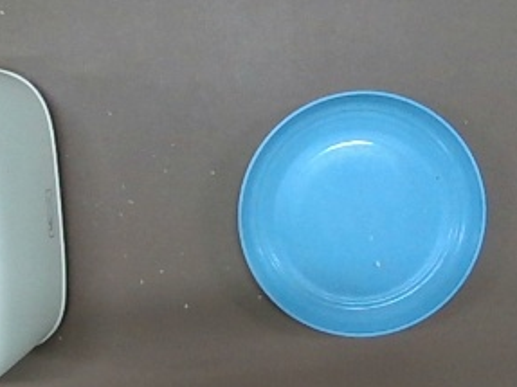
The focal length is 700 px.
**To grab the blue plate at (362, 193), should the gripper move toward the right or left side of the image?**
right

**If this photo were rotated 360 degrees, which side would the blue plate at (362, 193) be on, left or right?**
right

